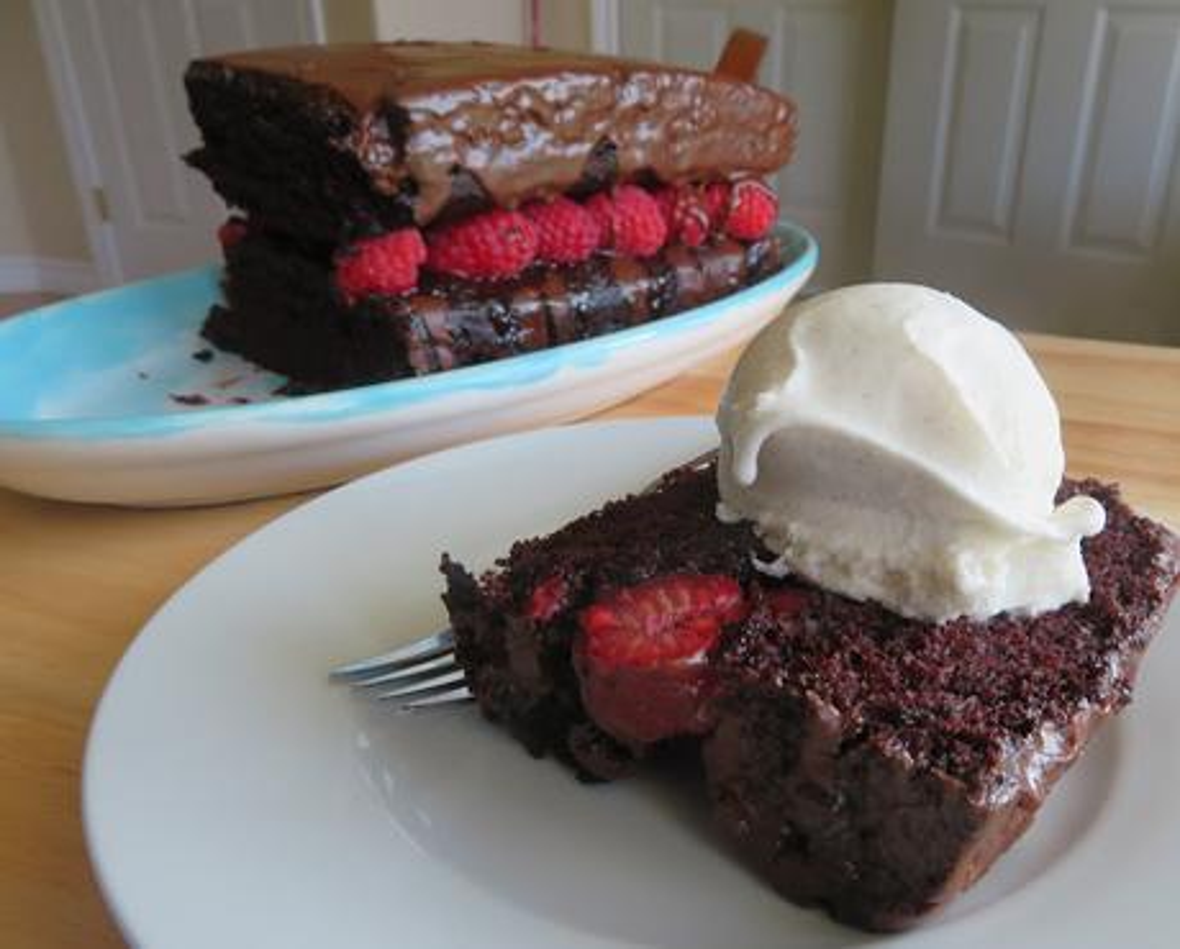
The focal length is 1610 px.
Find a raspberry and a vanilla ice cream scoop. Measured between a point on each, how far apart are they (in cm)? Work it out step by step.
Raspberry: pixel (652, 655), depth ≈ 24.1 cm
Vanilla ice cream scoop: pixel (904, 455), depth ≈ 24.6 cm
Difference across the image ≈ 4.9 cm
Depth difference = 24.6 − 24.1 = 0.5 cm
Distance = √(difference across the image² + depth difference²) = √(4.9² + 0.5²) = 4.9 cm
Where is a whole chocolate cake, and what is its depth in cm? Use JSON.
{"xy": [473, 201], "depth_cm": 39.6}
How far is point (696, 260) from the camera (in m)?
0.44
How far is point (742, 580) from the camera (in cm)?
25.5
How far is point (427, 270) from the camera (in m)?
0.39
